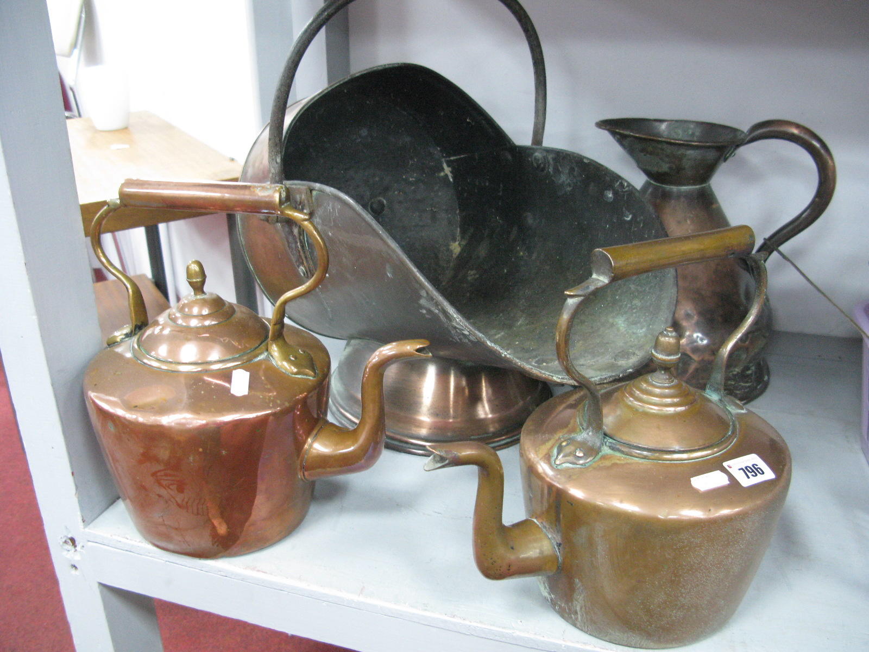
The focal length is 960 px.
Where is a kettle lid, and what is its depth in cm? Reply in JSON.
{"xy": [201, 331], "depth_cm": 73.8}
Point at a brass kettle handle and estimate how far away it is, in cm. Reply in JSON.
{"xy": [215, 204], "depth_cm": 72.9}
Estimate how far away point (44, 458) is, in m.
0.780
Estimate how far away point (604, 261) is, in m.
0.639
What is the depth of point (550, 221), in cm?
106.5
